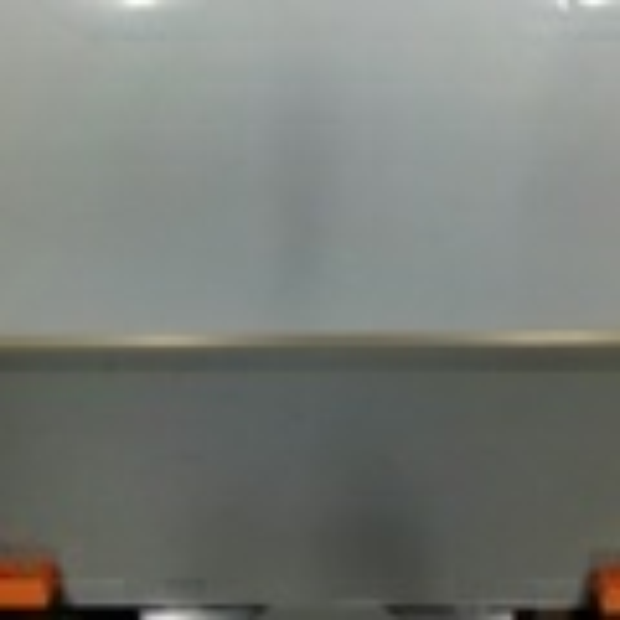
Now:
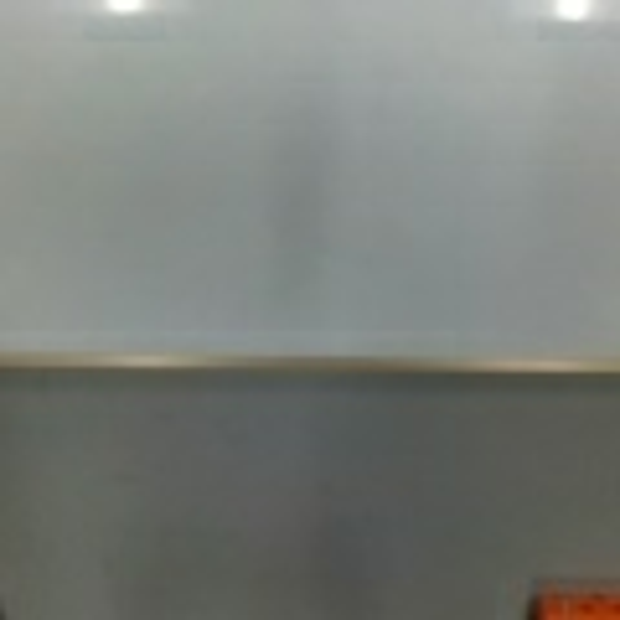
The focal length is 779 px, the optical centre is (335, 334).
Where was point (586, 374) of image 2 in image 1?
out of view
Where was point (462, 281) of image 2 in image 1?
[526, 255]
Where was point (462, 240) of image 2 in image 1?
[527, 213]
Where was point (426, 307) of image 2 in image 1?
[490, 282]
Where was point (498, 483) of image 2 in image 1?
[558, 457]
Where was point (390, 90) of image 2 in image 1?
[457, 65]
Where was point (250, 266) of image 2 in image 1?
[316, 244]
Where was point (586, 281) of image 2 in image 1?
out of view
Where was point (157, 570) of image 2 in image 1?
[220, 548]
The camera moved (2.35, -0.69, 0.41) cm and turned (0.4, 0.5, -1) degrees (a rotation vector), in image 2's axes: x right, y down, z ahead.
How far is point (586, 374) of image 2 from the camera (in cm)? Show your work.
In image 1: out of view, so can't triangulate
Estimated depth ≈ 32.5 cm
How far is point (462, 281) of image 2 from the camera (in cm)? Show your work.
In image 1: (526, 255)
Lens distortion: small
Corrected for the turn = (526, 255) rotated by (-0.4, -0.5, 1) degrees = (520, 264)
Disparity in x = 520 − 462 = 58 px
Pixels from centre = 520 − 335 = 185 px
Depth = (focal length × move right − pixels from centre × move ahead) ÷ disparity = (779 × 2.35 − 185 × 0.41) ÷ 58 = (1830.65 − 75.85) ÷ 58 = 1754.8 ÷ 58 = 30.3 cm
